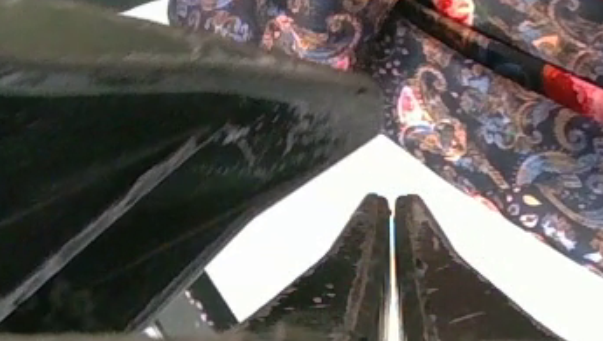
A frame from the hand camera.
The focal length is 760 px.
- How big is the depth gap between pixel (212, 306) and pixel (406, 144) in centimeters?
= 12.6
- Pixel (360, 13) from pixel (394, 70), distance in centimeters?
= 2.2
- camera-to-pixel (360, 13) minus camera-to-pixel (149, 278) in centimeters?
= 3.6
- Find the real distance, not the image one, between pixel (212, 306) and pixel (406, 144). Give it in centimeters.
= 15.1
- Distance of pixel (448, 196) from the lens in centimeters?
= 18.6
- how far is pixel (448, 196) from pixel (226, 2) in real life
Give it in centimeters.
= 7.1
